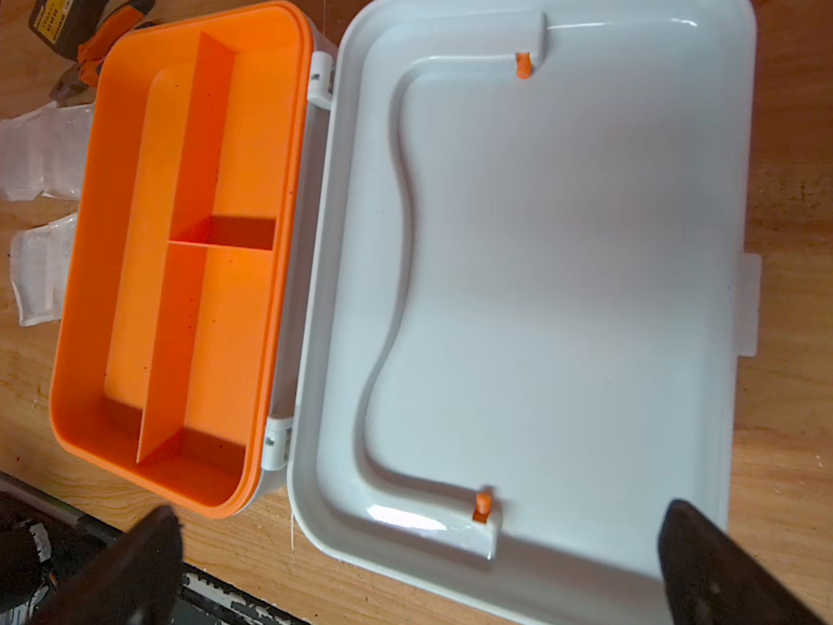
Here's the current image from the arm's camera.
Looking down the gripper's axis, how far ahead of the tips is the orange tray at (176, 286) in m? Digits only.
0.157
Find the depth of the lid at (538, 283). Answer in m. Digits only.
0.201
Would you say the lid at (538, 283) is left or right of the gripper?
right
can u tell if the orange tray is left or right of gripper
left
